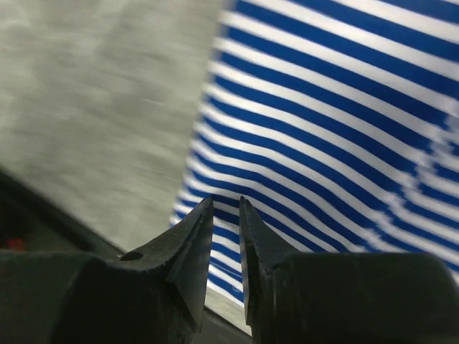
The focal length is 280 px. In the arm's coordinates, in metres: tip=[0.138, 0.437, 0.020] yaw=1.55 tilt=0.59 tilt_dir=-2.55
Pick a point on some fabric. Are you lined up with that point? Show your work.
Fabric: at (327, 125)
Going straight down, the gripper lands at: (230, 199)
Error right in the picture ≈ 0.046 m
Error up in the picture ≈ 0.045 m
Picture right, in the arm's axes = (cos(yaw), sin(yaw)) = (cos(1.55), sin(1.55)) = (0.021, 1.000)
Picture up, in the arm's axes = (-sin(yaw), cos(yaw)) = (-1.000, 0.021)
Move = error right × picture right + error up × picture up = 0.046 × (0.021, 1.000) + 0.045 × (-1.000, 0.021) = (-0.044, 0.047) m
New position = tip + move = (0.138, 0.437) + (-0.044, 0.047) = (0.094, 0.484) m
Distance to move = √((-0.044)² + 0.047²) = 0.064 m
Lined up (within 0.02 m)? 0.064 ≥ 0.02, so no
